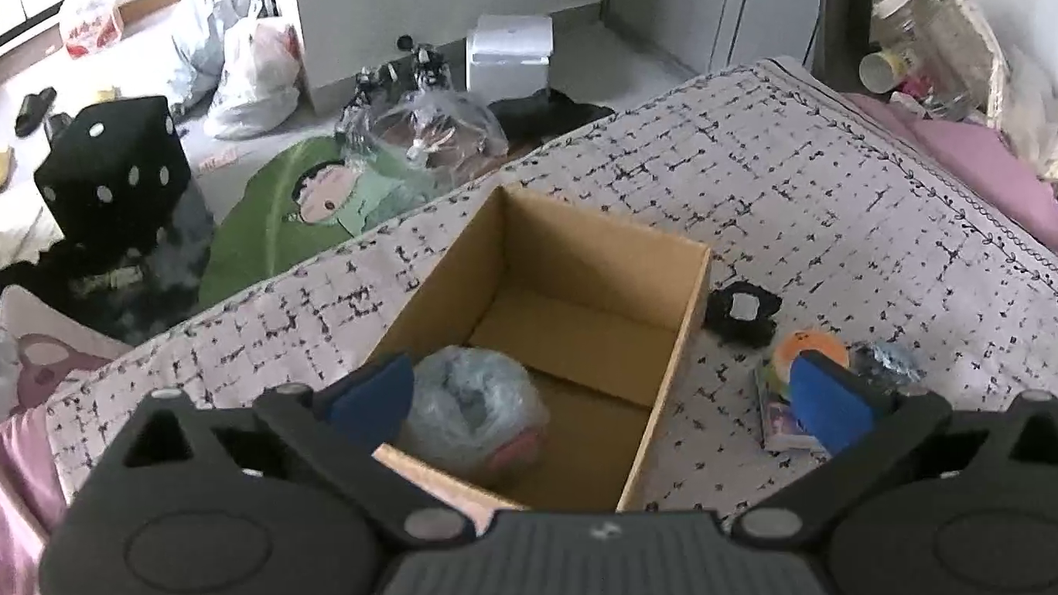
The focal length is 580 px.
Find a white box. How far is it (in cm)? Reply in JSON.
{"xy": [505, 49], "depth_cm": 130.6}
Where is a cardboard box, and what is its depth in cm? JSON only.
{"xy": [595, 300], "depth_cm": 42.2}
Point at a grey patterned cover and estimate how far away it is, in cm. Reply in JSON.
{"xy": [806, 202], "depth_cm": 53.0}
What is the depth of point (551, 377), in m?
0.385
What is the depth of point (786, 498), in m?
0.064
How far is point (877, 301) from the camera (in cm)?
45.6
